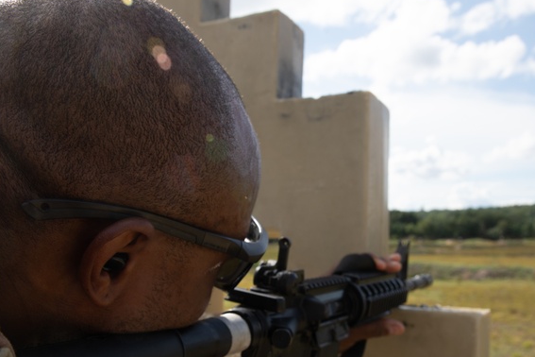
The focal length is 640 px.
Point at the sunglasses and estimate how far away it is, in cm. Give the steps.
Location: (167, 227)
Edge pixels: (22, 204), (261, 255)
Size in the image = √((261 - 22)² + (255 - 204)²) = 244 px
Real size ≈ 16.0 cm
Distance from the camera = focal length × real size / size in the image = 640 × 16.0 / 244 = 42.0 cm
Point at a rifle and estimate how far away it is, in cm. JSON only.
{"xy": [213, 343], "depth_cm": 50.8}
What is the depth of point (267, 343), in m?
0.596
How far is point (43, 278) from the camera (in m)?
0.393
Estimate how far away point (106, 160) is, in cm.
37.2
